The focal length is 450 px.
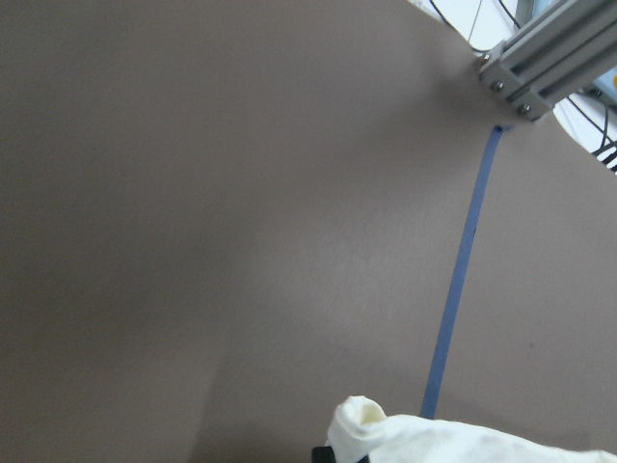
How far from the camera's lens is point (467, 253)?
318 mm

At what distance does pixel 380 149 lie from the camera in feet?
1.029

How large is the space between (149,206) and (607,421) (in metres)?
0.352

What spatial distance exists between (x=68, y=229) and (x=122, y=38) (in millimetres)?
119

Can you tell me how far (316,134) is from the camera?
0.964ft

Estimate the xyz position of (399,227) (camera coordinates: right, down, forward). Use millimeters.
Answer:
(60, -5, 299)

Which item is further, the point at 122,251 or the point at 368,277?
the point at 368,277

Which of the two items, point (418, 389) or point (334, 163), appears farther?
point (334, 163)

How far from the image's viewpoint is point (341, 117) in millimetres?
308

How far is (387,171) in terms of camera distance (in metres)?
0.310

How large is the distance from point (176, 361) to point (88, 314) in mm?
45

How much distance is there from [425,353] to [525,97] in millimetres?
237

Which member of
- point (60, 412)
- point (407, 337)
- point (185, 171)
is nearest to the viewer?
point (60, 412)

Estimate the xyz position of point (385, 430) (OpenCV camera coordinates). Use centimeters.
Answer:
(3.4, 8.8, 20.0)

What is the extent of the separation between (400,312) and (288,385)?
8.6cm

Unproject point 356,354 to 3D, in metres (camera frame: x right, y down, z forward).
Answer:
(0.027, 0.069, 0.256)

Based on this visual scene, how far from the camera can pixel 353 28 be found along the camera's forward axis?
34.0cm

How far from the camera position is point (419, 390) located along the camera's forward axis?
0.267 m

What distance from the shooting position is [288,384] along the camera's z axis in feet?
0.765

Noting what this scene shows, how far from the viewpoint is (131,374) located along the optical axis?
0.668ft

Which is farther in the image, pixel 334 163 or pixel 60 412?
pixel 334 163

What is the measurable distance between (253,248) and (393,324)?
0.322 ft

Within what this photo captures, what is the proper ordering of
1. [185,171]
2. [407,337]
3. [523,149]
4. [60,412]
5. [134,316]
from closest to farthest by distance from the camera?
[60,412], [134,316], [185,171], [407,337], [523,149]
